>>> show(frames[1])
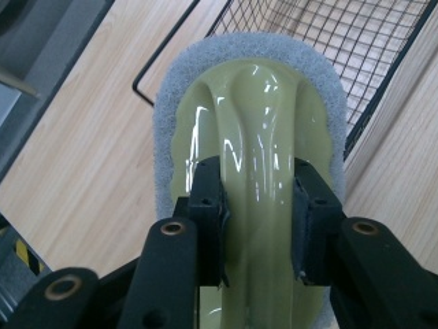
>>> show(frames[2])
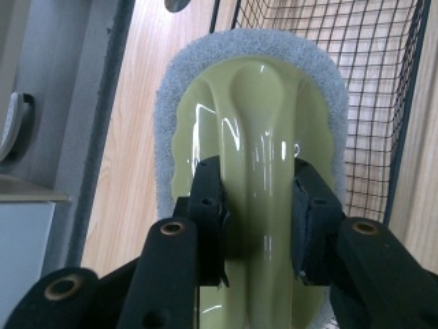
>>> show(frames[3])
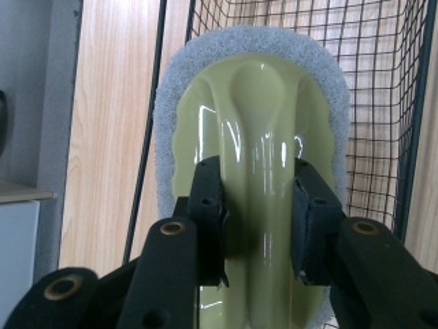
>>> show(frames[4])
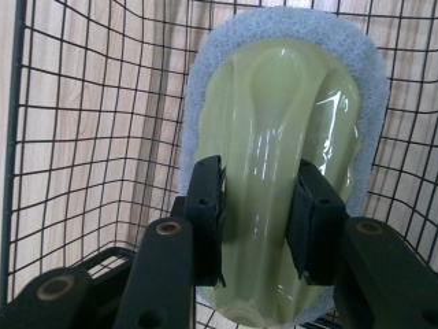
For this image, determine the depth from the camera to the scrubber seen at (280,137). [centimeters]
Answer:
8.6
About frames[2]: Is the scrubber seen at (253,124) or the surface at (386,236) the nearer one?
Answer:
surface at (386,236)
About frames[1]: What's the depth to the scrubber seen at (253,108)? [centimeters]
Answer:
8.9
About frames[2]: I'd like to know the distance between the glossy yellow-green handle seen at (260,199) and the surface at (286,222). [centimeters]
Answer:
1.0
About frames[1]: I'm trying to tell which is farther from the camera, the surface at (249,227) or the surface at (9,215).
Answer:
surface at (9,215)
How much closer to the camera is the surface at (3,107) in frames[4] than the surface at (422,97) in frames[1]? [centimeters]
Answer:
4.4
